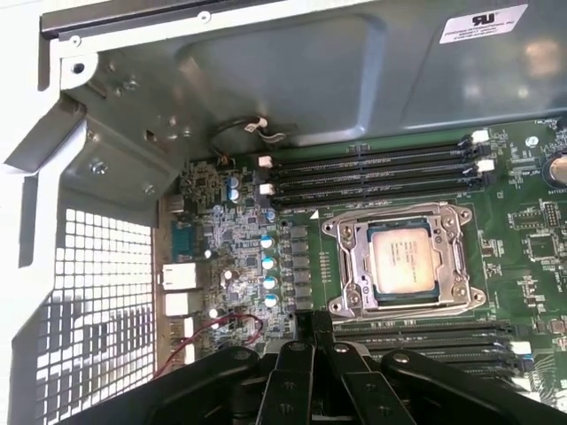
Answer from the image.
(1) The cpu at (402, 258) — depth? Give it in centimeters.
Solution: 23.4 centimetres
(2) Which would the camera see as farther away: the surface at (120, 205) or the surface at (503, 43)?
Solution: the surface at (120, 205)
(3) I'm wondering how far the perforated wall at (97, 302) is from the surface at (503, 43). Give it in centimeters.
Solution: 23.2 centimetres
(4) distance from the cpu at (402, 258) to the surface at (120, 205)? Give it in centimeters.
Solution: 18.0 centimetres
